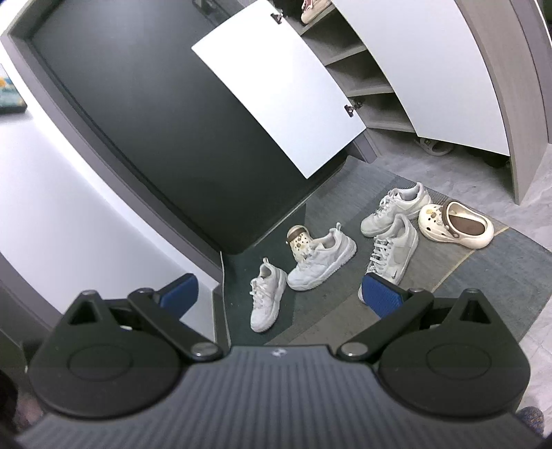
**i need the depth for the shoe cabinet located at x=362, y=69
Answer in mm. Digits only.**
1024

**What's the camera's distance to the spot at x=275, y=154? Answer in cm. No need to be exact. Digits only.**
127

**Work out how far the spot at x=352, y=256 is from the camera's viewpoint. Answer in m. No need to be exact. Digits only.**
0.88

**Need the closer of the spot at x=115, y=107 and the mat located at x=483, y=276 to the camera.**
mat located at x=483, y=276

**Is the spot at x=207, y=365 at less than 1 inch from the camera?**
no

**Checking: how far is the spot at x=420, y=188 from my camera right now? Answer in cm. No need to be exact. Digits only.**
74

